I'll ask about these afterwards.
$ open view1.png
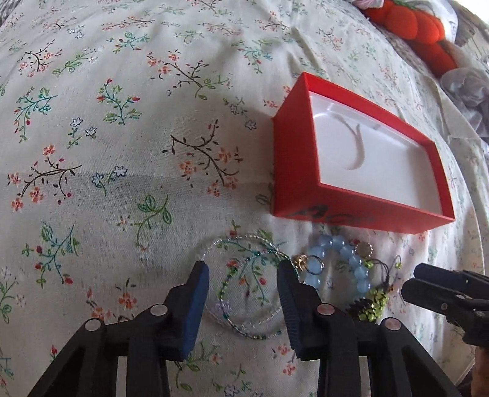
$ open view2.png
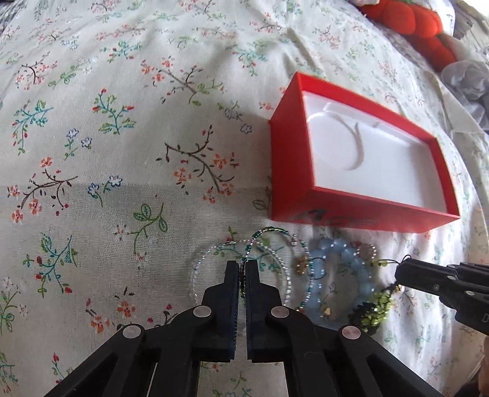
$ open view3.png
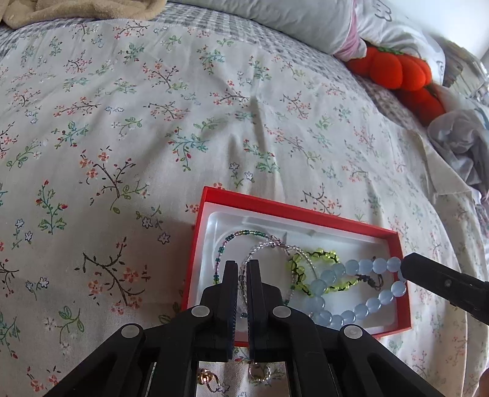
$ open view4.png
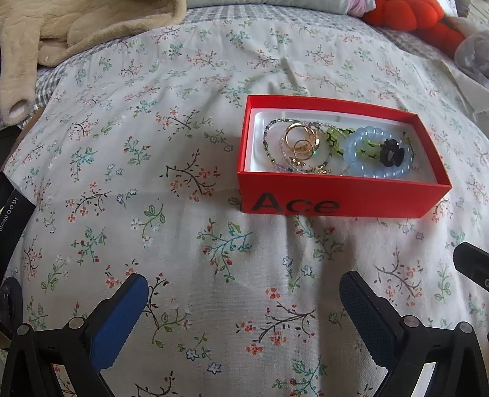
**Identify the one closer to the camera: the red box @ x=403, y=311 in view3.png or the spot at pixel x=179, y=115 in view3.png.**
Closer: the red box @ x=403, y=311 in view3.png

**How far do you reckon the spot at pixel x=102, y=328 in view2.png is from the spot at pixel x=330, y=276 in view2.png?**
It's about 16.3 cm.

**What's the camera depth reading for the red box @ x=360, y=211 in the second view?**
Estimated at 13.0 cm.

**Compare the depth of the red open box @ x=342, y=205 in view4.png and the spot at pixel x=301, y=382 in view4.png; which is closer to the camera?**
Should be the spot at pixel x=301, y=382 in view4.png.

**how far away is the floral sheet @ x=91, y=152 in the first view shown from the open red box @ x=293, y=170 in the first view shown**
Roughly 13.5 cm in a straight line.

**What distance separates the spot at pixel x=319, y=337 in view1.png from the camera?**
Approximately 6.2 cm.

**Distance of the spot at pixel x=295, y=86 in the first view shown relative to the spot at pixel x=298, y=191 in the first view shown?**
roughly 8.3 cm

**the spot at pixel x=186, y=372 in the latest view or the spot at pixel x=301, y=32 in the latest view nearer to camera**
The spot at pixel x=186, y=372 in the latest view.

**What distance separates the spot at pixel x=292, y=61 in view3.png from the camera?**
Depth: 35.0 cm.

